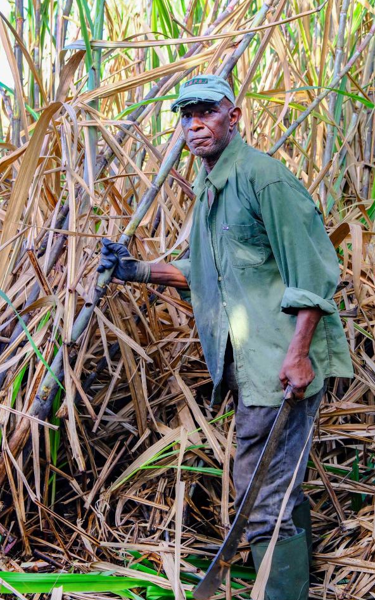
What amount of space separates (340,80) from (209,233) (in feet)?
3.59

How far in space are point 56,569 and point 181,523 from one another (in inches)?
14.2

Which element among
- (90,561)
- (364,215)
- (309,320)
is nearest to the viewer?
(309,320)

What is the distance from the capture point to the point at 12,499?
5.76ft

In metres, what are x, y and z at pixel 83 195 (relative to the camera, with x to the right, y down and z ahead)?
(-0.30, -0.30, 1.79)

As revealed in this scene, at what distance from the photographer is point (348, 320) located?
2.20 metres

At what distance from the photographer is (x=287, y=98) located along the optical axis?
82.0 inches

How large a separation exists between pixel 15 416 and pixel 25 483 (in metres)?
0.20

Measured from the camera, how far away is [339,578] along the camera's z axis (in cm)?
176

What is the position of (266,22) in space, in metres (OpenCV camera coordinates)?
(0.31, -1.08, 2.43)

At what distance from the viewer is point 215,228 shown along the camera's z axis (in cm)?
167

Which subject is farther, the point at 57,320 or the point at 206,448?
the point at 206,448

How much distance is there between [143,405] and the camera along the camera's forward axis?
2020mm

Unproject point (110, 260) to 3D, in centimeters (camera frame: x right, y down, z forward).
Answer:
(-21, -11, 172)

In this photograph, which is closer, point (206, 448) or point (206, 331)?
point (206, 331)

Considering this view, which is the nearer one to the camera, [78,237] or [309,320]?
[309,320]

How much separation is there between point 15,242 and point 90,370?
61 centimetres

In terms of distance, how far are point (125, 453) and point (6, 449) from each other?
47 centimetres

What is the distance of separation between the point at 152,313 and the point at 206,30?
3.00 feet

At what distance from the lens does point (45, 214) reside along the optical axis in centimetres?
199

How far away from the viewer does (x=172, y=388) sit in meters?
2.13

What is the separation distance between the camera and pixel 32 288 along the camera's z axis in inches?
74.0

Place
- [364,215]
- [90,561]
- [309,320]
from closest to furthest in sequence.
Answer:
[309,320], [90,561], [364,215]
